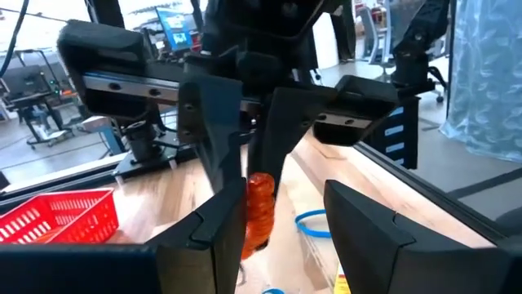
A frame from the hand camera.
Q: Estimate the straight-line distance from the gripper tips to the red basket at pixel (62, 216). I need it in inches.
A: 17.0 in
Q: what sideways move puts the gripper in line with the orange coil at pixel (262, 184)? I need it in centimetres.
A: left: 1.0 cm
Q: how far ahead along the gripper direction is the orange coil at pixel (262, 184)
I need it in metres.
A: 0.006 m
